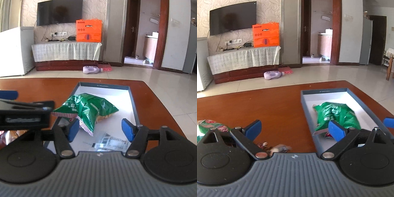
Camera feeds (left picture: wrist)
Q1. camera to the green snack bag @ (x=89, y=107) distance pls
I need it in centimeters. Round it.
A1. 21 centimeters

Q2. At what distance from the camera does the grey-blue tray @ (x=132, y=103) appear, in centimeters? Round it.
A2. 31 centimeters

Q3. closer one? point (x=33, y=17) / point (x=151, y=115)
A3. point (x=151, y=115)

